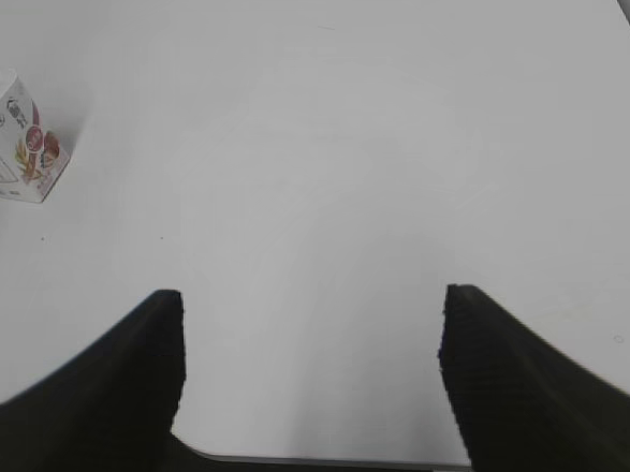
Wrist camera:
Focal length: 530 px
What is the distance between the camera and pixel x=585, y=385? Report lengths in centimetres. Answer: ~7.9 centimetres
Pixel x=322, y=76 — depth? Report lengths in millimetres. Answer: ~515 millimetres
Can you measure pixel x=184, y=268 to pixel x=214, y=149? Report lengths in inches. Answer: ~4.8 inches
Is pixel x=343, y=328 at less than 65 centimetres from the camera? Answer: yep
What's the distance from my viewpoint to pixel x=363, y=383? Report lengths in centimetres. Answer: ~34.4 centimetres
